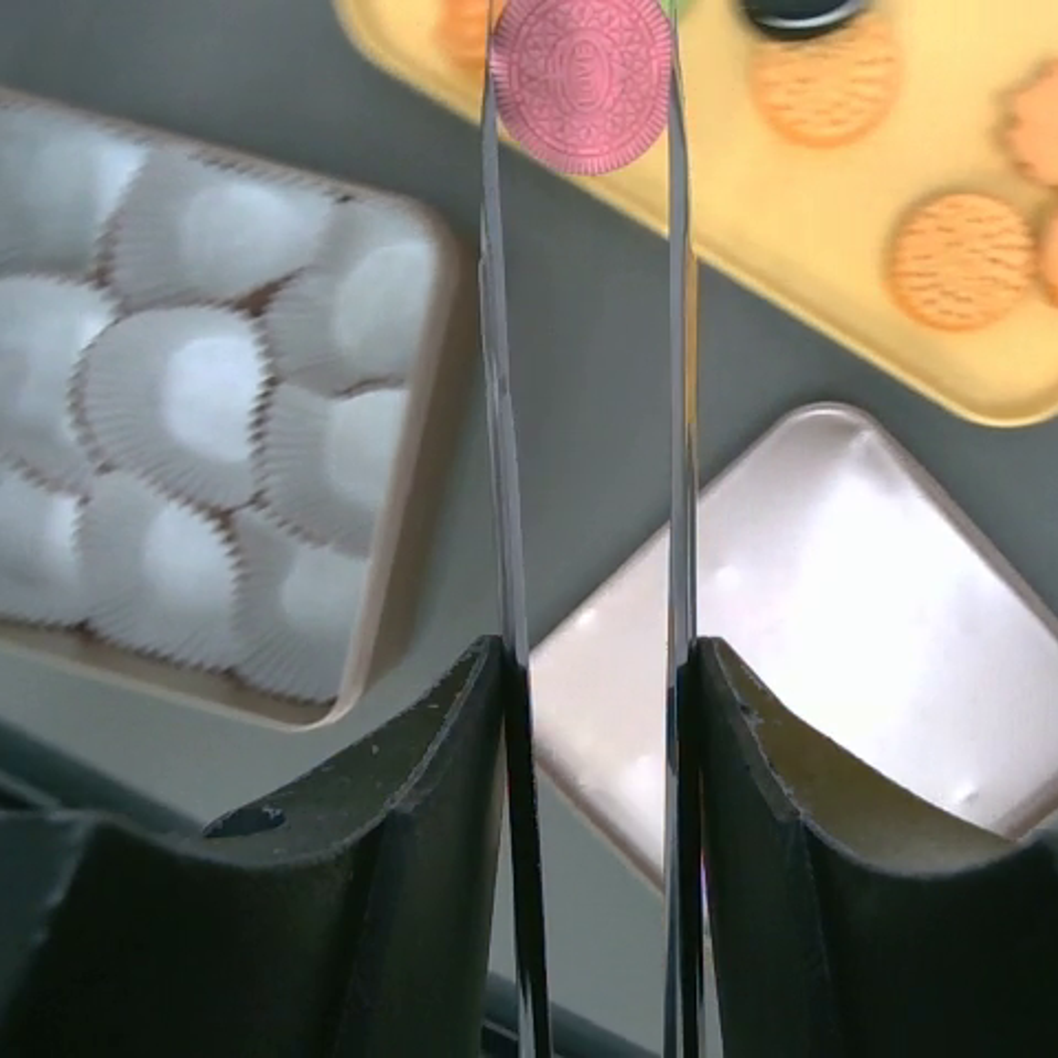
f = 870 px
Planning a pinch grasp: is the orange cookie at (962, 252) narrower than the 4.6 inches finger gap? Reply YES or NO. YES
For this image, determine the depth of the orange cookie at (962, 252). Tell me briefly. In camera coordinates, the orange cookie at (962, 252) has a depth of 30.7 centimetres.
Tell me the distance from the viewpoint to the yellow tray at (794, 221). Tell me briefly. From the lens, the yellow tray at (794, 221) is about 31.2 centimetres away.
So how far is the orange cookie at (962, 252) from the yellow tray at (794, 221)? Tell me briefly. The distance from the orange cookie at (962, 252) to the yellow tray at (794, 221) is 6.1 centimetres.
